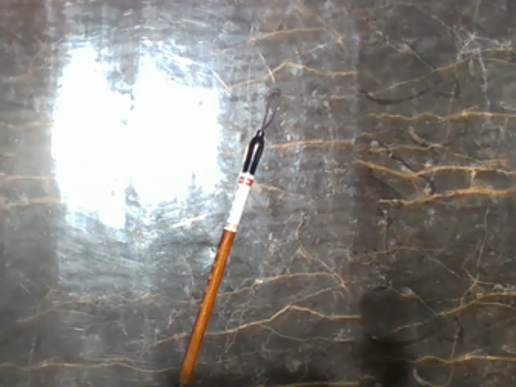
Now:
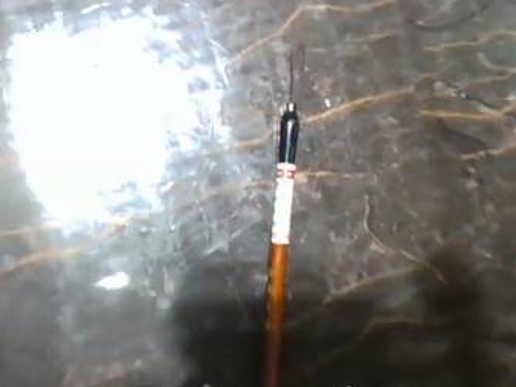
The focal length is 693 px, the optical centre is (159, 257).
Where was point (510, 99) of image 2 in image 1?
[426, 165]
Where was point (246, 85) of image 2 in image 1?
[231, 110]
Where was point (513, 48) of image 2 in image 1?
[436, 128]
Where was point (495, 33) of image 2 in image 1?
[425, 114]
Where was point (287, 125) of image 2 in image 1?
[255, 146]
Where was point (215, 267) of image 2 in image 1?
[178, 239]
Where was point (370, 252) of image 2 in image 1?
[296, 255]
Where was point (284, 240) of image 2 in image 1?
[234, 229]
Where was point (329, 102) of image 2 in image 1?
[290, 137]
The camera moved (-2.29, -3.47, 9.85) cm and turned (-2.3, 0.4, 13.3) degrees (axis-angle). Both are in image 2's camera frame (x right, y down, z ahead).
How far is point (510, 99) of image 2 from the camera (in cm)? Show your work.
Same point in image 1: (426, 165)
Lens distortion: small
Without the rotation = (426, 165) rotated by (2.3, -0.4, -13.3) degrees = (391, 78)
Disparity in x = 391 - 510 = -119 px
Pixels from centre = 391 - 159 = 232 px
Depth = (focal length · move right - pixels from centre · move ahead) / disparity = (693 · (-2.29) - 232 · 9.85) / (-119) = (-1586.97 - 2285.2) / (-119) = -3872.17 / (-119) = 32.5 cm
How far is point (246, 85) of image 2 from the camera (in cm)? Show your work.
Same point in image 1: (231, 110)
Lens distortion: small
Without the rotation = (231, 110) rotated by (2.3, -0.4, -13.3) degrees = (188, 69)
Disparity in x = 188 - 246 = -58 px
Pixels from centre = 188 - 159 = 29 px
Depth = (focal length · move right - pixels from centre · move ahead) / disparity = (693 · (-2.29) - 29 · 9.85) / (-58) = (-1586.97 - 285.65) / (-58) = -1872.62 / (-58) = 32.3 cm
